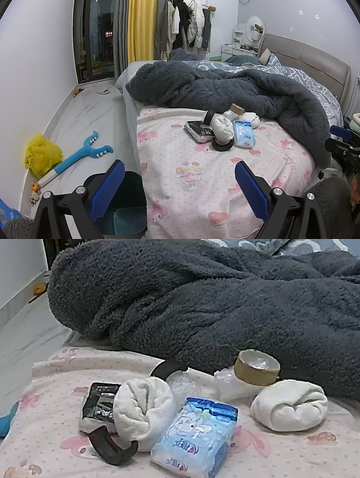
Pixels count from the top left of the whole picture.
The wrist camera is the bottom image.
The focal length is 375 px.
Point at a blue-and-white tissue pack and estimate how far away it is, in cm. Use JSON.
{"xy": [195, 438], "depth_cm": 31.7}
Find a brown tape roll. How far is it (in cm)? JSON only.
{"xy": [257, 367], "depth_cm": 39.0}
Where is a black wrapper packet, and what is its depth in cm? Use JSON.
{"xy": [96, 405], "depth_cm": 37.4}
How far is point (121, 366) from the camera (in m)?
0.48
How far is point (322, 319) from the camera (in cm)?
42.7
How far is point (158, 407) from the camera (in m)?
0.34
